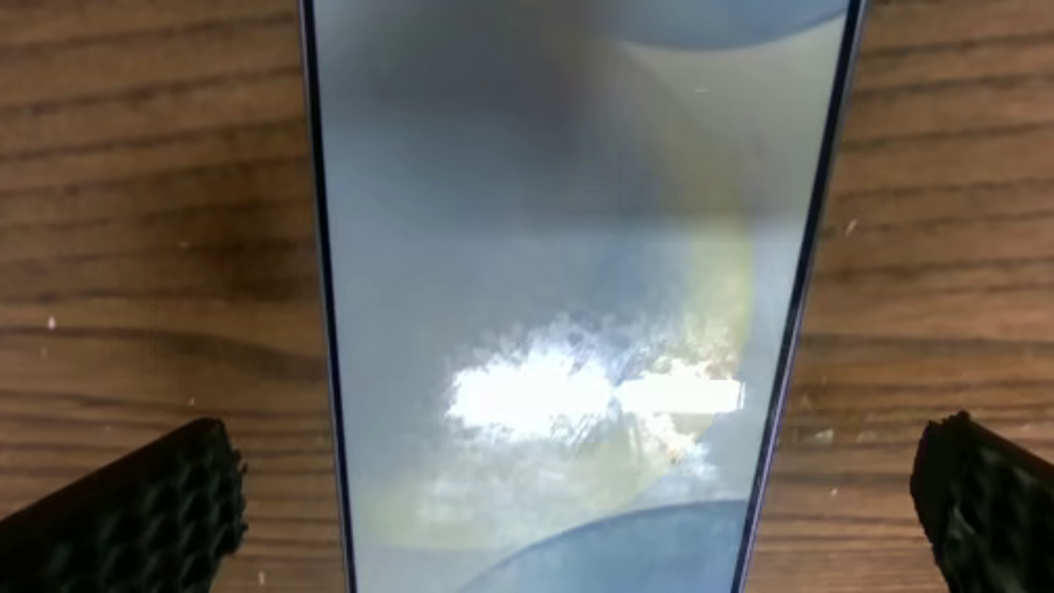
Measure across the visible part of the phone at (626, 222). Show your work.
True size ≈ 7.5 cm
Edge pixels: (318, 222), (817, 222)
Size in the image = 817 - 318 = 499 px
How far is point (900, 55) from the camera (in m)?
0.10
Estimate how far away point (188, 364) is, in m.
0.12
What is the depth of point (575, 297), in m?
0.11
